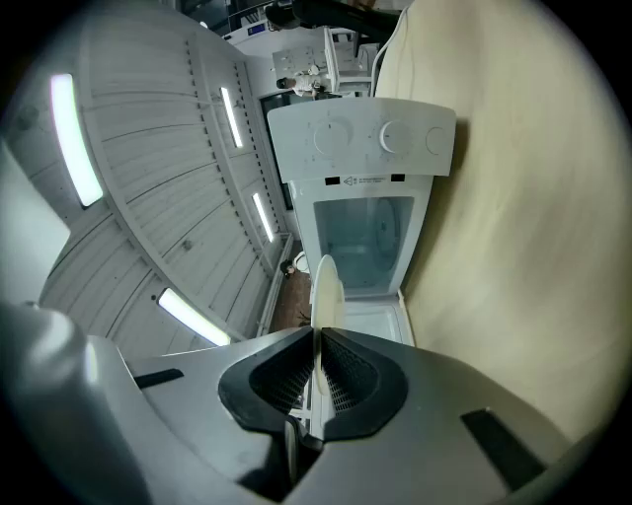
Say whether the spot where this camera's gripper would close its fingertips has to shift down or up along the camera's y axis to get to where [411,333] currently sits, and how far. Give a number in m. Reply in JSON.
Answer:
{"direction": "down", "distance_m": 0.165}

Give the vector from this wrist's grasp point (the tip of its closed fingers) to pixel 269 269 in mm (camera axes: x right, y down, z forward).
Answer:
(-1147, 397, 3389)

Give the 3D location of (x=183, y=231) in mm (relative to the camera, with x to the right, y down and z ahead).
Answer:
(-1697, -253, 1515)

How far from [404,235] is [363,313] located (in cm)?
22.5

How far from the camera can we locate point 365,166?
7.07 inches

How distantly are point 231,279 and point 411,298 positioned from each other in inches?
106.52

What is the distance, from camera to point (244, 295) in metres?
2.67

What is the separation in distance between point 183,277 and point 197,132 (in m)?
2.16

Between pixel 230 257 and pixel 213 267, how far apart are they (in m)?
0.43

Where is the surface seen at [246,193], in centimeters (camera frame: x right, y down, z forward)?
(-151.9, -124.0, 293.0)

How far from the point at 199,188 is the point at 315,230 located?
8.005 feet

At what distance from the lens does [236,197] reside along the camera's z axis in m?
2.50

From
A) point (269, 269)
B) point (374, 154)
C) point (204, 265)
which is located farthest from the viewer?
point (269, 269)

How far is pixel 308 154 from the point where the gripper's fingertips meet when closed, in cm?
19.2

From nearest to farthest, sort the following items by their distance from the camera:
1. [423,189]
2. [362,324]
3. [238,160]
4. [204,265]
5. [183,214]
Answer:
[423,189]
[362,324]
[183,214]
[204,265]
[238,160]

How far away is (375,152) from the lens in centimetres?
16.7

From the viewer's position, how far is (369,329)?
34.6cm

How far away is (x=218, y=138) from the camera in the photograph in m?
1.84

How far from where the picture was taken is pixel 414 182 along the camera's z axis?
0.21 meters

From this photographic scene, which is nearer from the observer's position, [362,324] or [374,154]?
[374,154]

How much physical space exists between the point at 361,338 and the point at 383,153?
8.31 inches

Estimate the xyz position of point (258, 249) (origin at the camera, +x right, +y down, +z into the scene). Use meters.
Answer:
(-1.309, -0.048, 3.202)

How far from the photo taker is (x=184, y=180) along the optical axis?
1.48 meters

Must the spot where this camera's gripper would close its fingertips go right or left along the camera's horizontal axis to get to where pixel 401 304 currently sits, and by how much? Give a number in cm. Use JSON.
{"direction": "right", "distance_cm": 24.3}

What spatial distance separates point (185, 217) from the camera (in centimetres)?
154.3

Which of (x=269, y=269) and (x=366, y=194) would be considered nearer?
(x=366, y=194)
